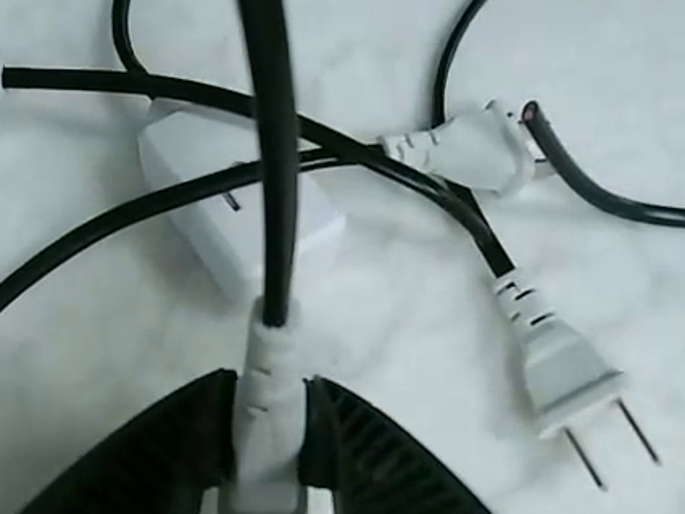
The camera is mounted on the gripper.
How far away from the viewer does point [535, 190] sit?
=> 0.202 m
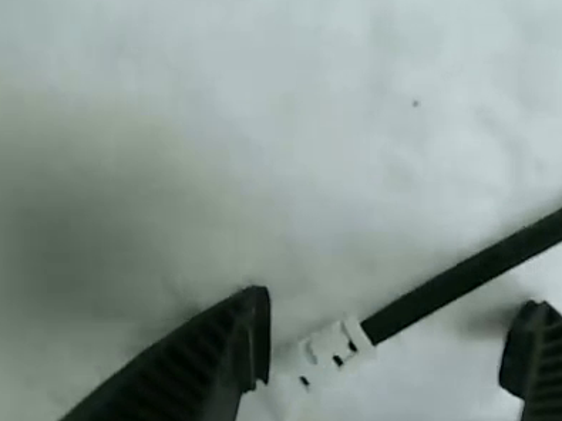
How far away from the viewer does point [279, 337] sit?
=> 0.137 m
